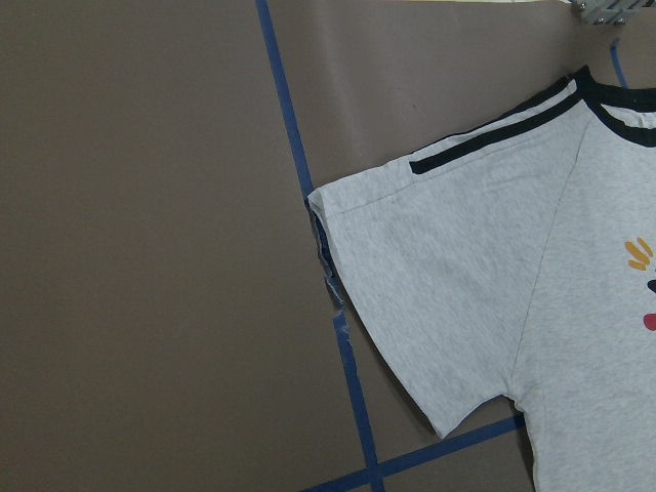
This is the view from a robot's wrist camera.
Which is closer to where the photo was taken from, point (24, 171) or point (417, 89)?
Point (24, 171)
Checking: how far is point (462, 357) from my camera right now? Report lengths in centimetres.
38 cm
How far back from point (511, 461) is point (606, 24) along the optical axis? Report lengths in centimetres.
18 cm
Say the depth of point (2, 202). Report lengths in centimetres.
32 cm
Point (402, 371) — depth? Report lengths in centimetres.
36 cm
how far is point (606, 24) from point (417, 89) in real life
Report lengths in centimetres.
28 cm
